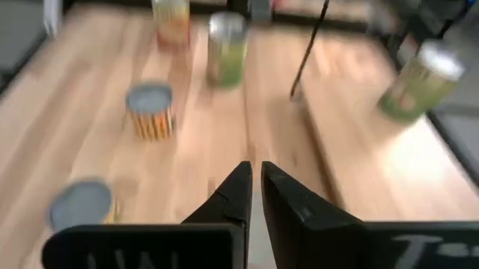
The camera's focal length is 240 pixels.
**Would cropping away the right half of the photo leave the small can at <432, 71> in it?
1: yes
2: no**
2

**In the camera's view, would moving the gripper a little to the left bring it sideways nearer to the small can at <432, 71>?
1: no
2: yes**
1

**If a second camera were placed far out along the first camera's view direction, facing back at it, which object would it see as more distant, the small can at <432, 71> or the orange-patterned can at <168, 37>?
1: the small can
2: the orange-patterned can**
1

